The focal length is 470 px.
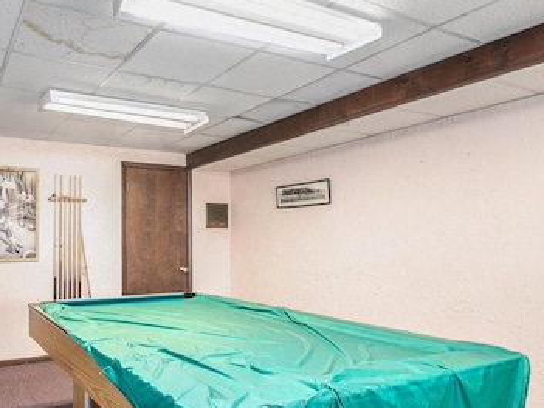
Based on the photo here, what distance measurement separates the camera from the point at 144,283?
512cm

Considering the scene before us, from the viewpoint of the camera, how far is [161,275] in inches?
208

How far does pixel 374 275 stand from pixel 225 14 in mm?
2735

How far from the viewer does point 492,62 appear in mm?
2775

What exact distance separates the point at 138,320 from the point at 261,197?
296 cm

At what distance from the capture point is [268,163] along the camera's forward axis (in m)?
5.36

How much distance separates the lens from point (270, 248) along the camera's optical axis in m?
5.28

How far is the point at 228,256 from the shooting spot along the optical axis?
232 inches

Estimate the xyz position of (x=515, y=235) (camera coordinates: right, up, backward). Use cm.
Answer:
(153, -22, -331)

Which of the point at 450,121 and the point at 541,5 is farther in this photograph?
the point at 450,121

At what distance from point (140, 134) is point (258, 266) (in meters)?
2.05

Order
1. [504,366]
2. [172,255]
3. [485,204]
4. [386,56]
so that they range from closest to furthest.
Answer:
[504,366], [386,56], [485,204], [172,255]

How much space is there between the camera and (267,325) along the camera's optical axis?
2702 millimetres

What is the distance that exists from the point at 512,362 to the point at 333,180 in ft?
9.10

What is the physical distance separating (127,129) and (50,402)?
7.96 ft

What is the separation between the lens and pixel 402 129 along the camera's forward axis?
4.05 meters

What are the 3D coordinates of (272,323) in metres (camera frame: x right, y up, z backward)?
(-0.01, -0.71, -2.75)

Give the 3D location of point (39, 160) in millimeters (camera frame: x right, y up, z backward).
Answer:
(-2358, 445, -4505)

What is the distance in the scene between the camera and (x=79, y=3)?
2013 millimetres

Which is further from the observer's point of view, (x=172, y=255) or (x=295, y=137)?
(x=172, y=255)

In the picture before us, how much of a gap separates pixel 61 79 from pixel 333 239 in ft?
9.04

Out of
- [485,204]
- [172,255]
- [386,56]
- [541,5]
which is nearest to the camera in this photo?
[541,5]

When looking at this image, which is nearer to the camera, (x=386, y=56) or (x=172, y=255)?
(x=386, y=56)
